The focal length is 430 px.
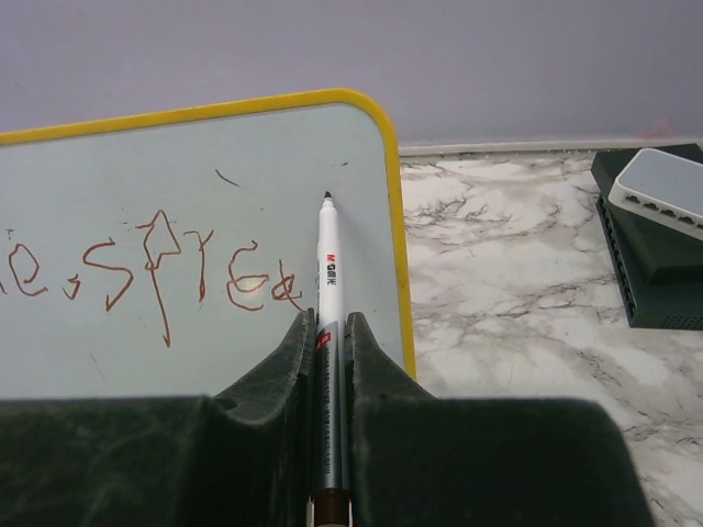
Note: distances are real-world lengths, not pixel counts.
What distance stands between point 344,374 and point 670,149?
0.492m

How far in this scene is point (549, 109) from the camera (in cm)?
53.4

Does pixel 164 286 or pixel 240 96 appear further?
pixel 240 96

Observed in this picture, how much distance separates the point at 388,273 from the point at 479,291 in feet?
0.832

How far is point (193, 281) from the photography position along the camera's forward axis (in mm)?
221

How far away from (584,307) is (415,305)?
15.8cm

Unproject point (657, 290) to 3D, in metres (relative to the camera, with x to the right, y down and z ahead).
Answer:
(0.266, 0.021, 0.374)

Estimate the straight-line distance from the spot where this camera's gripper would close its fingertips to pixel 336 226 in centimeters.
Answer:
4.6

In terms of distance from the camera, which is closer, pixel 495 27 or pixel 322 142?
pixel 322 142

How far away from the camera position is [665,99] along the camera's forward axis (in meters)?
0.504

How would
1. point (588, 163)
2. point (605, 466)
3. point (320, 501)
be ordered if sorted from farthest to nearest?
point (588, 163) > point (320, 501) > point (605, 466)

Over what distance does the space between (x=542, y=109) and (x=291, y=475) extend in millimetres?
573

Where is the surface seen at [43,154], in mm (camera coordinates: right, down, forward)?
(-150, -54, 204)

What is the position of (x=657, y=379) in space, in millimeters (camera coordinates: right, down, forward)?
(251, 93, 352)

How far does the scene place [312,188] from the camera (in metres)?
0.193

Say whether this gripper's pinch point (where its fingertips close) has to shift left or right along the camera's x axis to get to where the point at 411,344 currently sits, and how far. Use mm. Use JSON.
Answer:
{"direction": "right", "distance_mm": 34}

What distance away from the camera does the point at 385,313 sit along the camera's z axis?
21.1cm

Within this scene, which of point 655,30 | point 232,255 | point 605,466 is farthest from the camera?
point 655,30

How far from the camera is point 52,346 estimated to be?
0.253 meters

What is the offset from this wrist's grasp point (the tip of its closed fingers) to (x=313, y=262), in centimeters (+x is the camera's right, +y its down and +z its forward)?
(-1.4, -2.1, 5.7)

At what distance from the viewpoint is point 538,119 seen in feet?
1.792

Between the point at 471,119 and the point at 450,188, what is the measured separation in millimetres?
104

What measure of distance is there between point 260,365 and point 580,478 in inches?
3.08

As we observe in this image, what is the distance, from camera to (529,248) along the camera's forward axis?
45.6 centimetres

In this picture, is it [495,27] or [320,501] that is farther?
[495,27]

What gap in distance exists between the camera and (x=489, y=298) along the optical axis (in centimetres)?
42.5

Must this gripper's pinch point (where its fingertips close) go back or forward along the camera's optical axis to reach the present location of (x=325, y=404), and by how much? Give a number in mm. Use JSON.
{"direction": "back", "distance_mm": 44}
